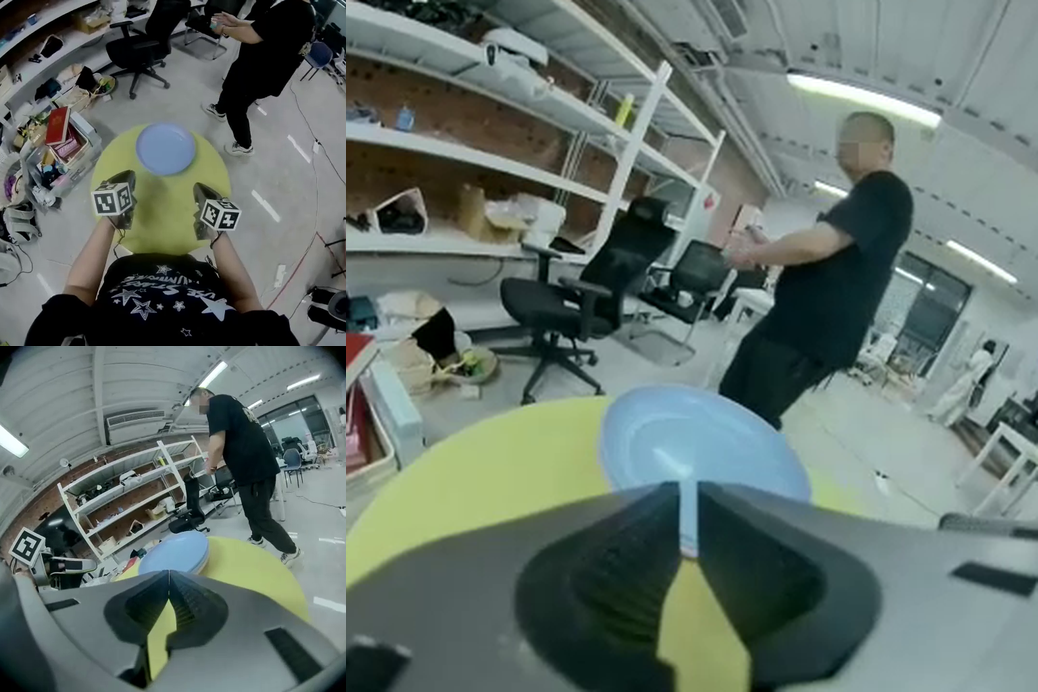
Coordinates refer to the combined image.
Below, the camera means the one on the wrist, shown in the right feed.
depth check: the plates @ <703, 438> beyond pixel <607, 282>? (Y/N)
N
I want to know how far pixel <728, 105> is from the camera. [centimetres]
about 262.7 cm
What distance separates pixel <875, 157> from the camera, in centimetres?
about 78.0 cm
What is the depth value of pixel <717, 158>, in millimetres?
about 3538 mm
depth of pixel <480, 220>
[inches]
about 45.9 in
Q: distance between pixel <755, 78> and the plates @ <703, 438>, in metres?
about 3.677 m
